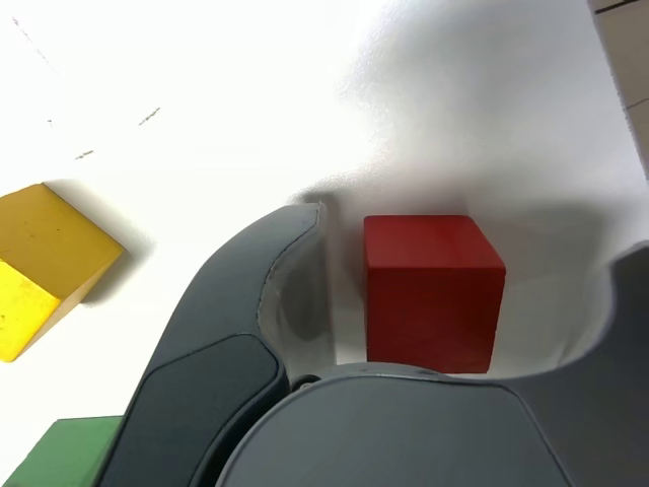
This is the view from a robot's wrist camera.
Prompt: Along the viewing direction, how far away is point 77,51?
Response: 13.1 cm

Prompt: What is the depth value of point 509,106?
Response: 13.0 cm

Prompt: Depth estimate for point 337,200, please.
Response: 14.8 cm

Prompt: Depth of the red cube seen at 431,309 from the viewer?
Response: 11.9 cm

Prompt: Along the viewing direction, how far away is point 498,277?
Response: 11.3 cm

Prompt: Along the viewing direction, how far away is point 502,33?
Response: 12.1 cm

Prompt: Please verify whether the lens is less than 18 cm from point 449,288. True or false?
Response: true

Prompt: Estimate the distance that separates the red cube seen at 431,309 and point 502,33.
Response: 8.8 cm

